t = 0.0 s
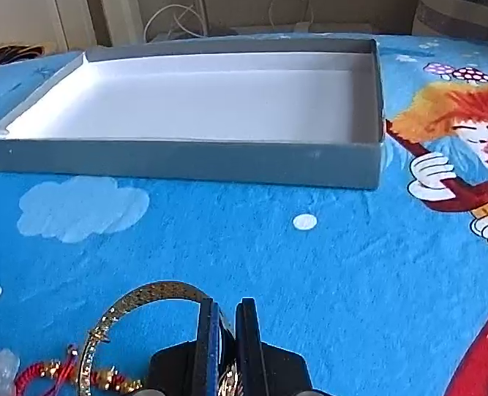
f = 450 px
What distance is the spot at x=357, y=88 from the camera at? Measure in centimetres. 35.3 cm
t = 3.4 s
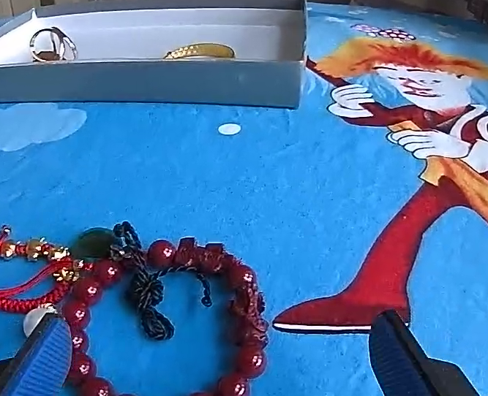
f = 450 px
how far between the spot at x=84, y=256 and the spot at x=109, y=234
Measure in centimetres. 1.5 cm
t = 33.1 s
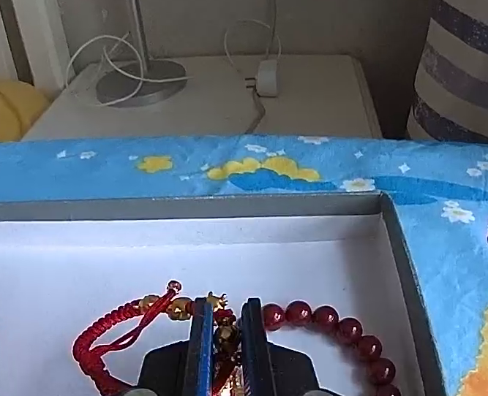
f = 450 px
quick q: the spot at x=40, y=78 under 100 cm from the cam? yes
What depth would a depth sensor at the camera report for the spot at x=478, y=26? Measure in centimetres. 41.0 cm
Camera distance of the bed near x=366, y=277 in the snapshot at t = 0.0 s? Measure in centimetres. 21.0 cm
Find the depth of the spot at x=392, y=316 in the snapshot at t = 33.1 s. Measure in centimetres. 18.6 cm
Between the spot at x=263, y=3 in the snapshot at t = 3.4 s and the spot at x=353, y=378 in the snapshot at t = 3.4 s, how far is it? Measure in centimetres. 36.0 cm
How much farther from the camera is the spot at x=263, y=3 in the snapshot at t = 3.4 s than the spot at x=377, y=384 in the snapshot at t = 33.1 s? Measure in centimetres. 24.0 cm
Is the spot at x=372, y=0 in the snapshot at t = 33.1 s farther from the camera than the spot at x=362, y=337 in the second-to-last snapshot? yes
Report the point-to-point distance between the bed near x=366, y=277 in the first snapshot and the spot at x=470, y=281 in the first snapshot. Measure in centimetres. 5.3 cm
